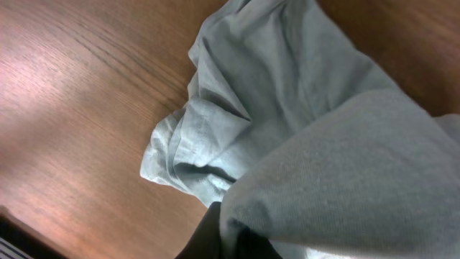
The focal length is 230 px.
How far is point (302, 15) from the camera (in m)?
0.189
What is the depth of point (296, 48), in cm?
19.8
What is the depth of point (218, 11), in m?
0.204
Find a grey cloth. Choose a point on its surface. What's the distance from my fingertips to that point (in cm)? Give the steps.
Where the fingertips would meet: pixel (227, 214), depth ≈ 9.5 cm
Grey cloth: pixel (283, 68), depth ≈ 20.2 cm
Ahead = object depth − fingertip depth = 20.2 − 9.5 = 10.7 cm
Right of the fingertips ≈ 4.8 cm
Down from the fingertips ≈ -8.7 cm
Straight-line distance = √(ahead² + right² + down²) = √(10.7² + 4.8² + (-8.7)²) = 14.6 cm
